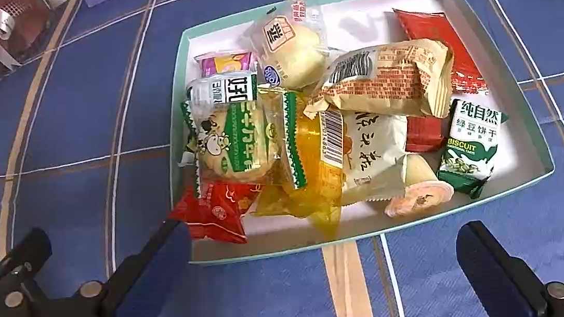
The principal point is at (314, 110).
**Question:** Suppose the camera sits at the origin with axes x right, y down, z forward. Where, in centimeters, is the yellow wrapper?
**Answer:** (-0.3, 3.5, 19.8)

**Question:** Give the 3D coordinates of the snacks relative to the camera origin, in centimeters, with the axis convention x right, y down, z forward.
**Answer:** (-0.3, -0.4, 21.3)

